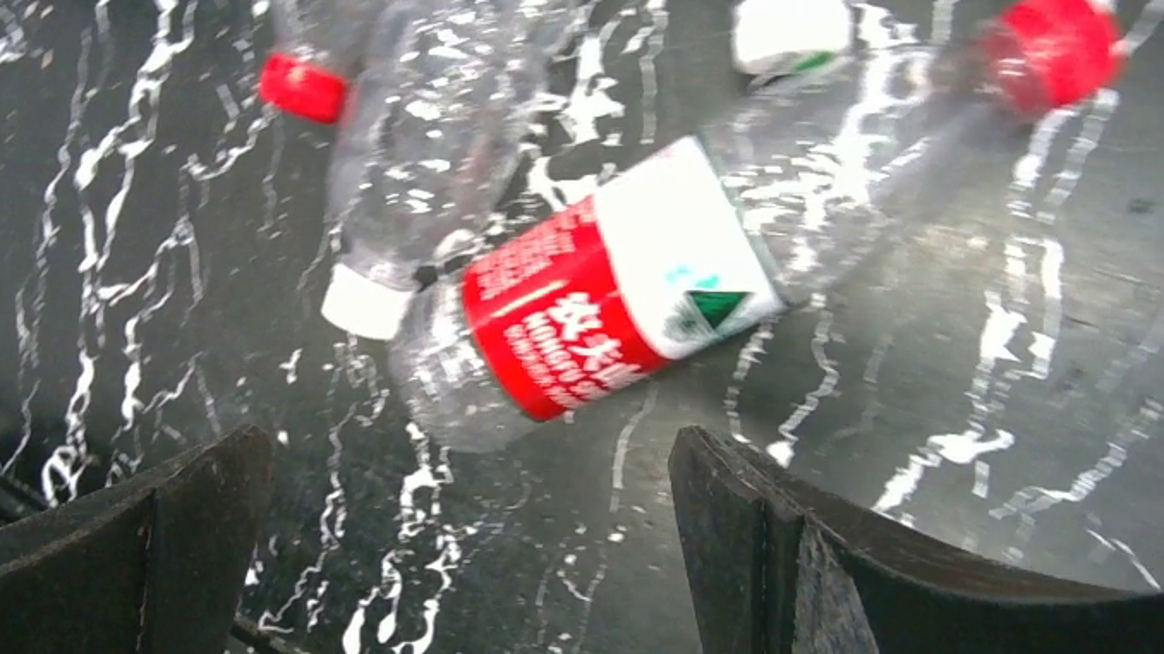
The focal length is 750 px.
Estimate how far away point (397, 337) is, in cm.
26.3
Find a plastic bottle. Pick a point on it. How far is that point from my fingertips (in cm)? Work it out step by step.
Where the fingertips would meet: at (467, 442), depth ≈ 14.9 cm
Plastic bottle: at (469, 38), depth ≈ 24.7 cm
Ahead = object depth − fingertip depth = 24.7 − 14.9 = 9.8 cm
Right of the fingertips ≈ -0.5 cm
Down from the fingertips ≈ -12.3 cm
Straight-line distance = √(ahead² + right² + down²) = √(9.8² + (-0.5)² + (-12.3)²) = 15.7 cm
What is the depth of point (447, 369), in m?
0.245
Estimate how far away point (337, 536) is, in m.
0.342
